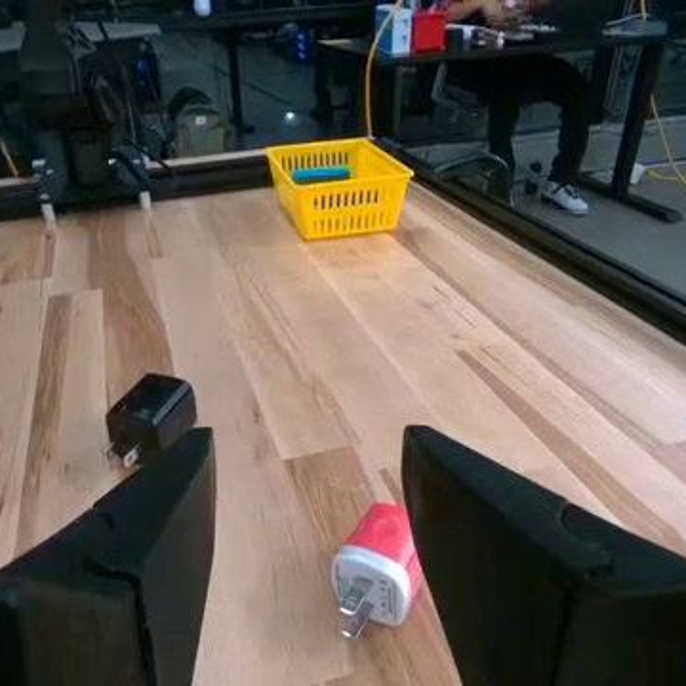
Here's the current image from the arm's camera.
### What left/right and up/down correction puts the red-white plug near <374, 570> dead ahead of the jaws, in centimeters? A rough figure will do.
Right: 3 cm, then down: 10 cm.

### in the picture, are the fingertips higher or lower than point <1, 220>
Lower.

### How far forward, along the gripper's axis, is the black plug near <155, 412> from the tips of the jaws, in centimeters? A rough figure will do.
19 cm.

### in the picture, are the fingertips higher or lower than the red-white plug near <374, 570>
Higher.

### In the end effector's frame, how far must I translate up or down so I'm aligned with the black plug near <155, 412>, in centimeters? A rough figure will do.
Down: 9 cm.

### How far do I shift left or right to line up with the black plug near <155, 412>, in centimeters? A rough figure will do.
Left: 6 cm.

